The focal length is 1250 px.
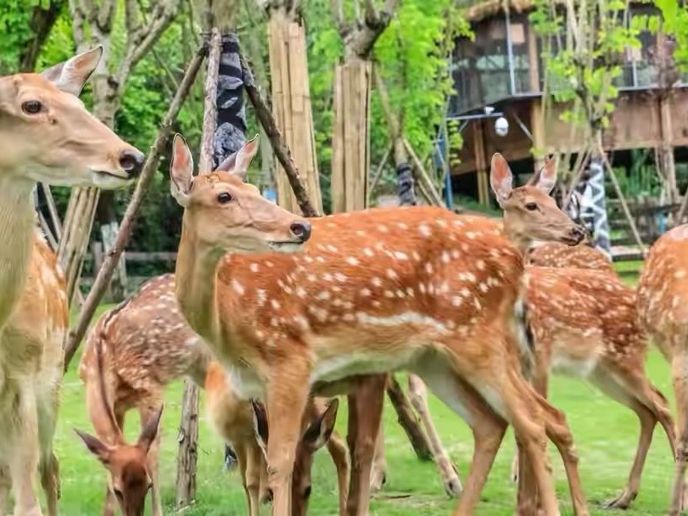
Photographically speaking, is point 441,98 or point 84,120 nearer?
point 84,120

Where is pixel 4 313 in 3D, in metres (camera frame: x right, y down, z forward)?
(-1.28, 0.21, 4.69)

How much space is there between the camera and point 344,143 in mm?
8142

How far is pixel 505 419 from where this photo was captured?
6.11 m

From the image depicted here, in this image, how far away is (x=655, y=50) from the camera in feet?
102

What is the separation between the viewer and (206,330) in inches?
211

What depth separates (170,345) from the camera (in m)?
7.44

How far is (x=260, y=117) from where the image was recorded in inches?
286

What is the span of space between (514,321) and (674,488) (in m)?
1.32

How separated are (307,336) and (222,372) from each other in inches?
36.7

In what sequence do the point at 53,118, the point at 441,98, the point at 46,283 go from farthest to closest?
the point at 441,98 > the point at 46,283 > the point at 53,118

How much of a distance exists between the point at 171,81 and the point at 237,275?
49.7 feet

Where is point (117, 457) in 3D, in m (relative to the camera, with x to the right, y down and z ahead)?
(-1.10, 0.97, 6.03)

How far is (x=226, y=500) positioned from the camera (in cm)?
720

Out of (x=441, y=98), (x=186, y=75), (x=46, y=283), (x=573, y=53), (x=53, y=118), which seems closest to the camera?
(x=53, y=118)

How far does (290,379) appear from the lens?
5.47 m

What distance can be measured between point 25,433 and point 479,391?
2162mm

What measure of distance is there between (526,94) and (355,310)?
91.9 ft

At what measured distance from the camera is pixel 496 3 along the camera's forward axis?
32.6m

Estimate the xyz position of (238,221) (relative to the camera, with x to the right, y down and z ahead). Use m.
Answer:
(-0.43, -0.15, 5.11)

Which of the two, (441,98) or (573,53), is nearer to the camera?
(573,53)

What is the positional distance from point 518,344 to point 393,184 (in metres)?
27.3

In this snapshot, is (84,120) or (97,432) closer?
(84,120)
